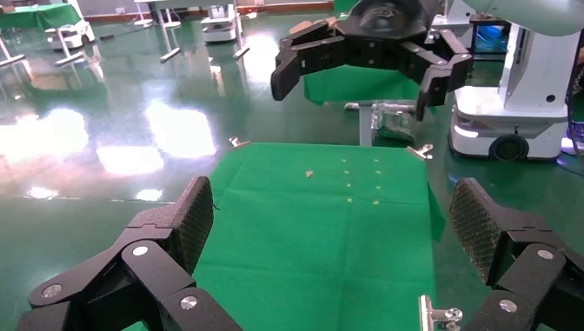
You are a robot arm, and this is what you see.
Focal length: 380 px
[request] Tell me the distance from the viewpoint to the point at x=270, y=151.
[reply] Depth: 1068 millimeters.
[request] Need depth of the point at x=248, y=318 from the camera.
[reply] About 627 millimeters from the camera.
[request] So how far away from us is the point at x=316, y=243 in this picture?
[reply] 752 millimeters.
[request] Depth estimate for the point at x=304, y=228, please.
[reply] The depth is 793 millimeters.
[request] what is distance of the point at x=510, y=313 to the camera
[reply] Close to 80 millimeters.
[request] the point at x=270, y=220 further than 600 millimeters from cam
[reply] yep
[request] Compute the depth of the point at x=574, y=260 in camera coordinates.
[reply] Maybe 100 millimeters.
